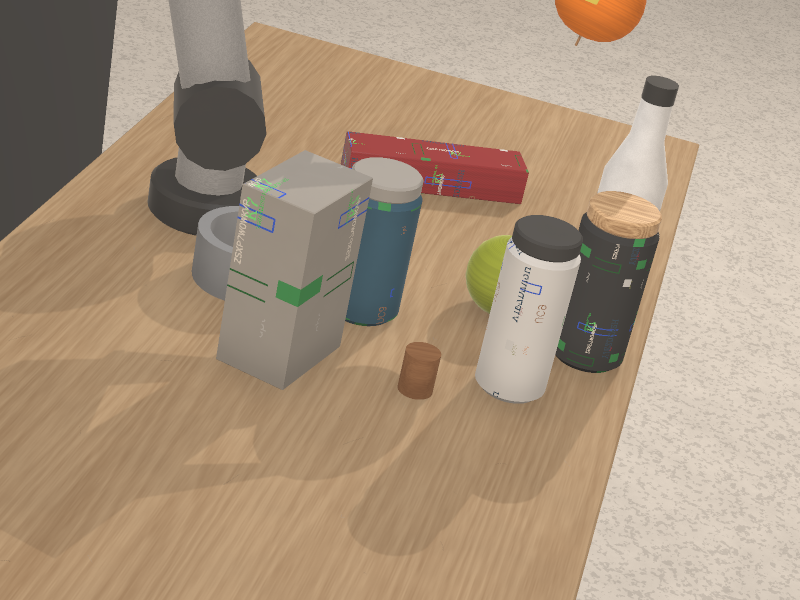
<question>How far off is the jar at [609, 280] from whoever took this picture?
[A] 0.48 metres
[B] 0.82 metres
[C] 2.37 metres
[D] 1.39 metres</question>
<answer>D</answer>
<question>What's the z-distance of the box at [447, 166] from the camera?
[A] 0.51 metres
[B] 0.93 metres
[C] 1.69 metres
[D] 0.28 metres</question>
<answer>C</answer>
<question>How far does the surface at [502, 278] lie from the point of view of this shot?
[A] 1.34 metres
[B] 2.43 metres
[C] 0.40 metres
[D] 0.73 metres</question>
<answer>A</answer>
<question>Compare the depth of the surface at [24, 443] and the surface at [731, 104]; which is closer to the camera?
[A] the surface at [731, 104]
[B] the surface at [24, 443]</question>
<answer>B</answer>
<question>distance camera the cylinder at [419, 370]
[A] 2.94 metres
[B] 1.34 metres
[C] 1.99 metres</question>
<answer>B</answer>
<question>I'd like to know the distance between the cylinder at [419, 370] and the jar at [609, 280].
[A] 0.07 metres
[B] 0.11 metres
[C] 0.19 metres
[D] 0.31 metres</question>
<answer>C</answer>
